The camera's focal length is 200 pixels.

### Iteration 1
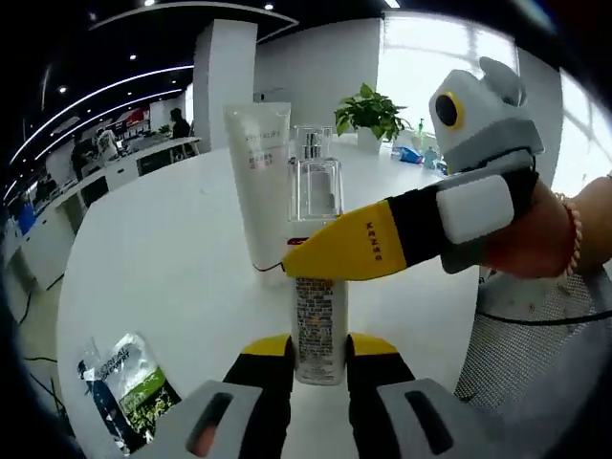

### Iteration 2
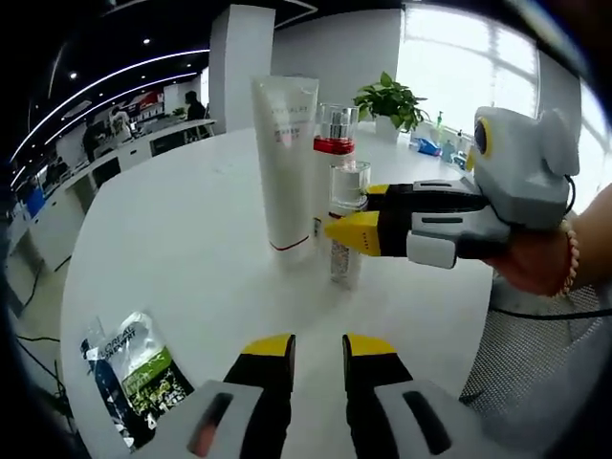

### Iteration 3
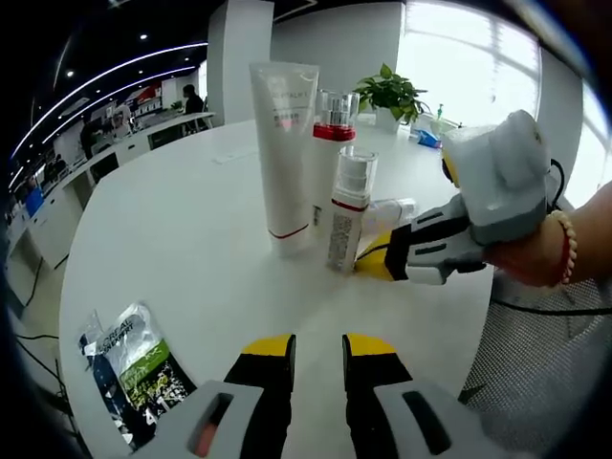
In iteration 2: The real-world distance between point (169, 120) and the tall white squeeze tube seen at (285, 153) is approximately 4.00 metres.
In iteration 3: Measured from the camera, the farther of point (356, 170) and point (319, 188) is point (319, 188).
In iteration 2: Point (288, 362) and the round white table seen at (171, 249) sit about 0.25 metres from each other.
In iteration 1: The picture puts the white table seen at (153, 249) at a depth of 0.26 metres.
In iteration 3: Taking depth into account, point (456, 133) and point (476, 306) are 0.19 metres apart.
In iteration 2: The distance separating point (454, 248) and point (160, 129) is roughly 3.58 metres.
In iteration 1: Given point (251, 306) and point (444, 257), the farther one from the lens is point (251, 306).
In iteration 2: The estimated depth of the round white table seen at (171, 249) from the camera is 0.23 metres.
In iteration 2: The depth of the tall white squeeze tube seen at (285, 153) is 0.14 metres.
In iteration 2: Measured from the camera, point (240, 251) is 0.24 metres away.
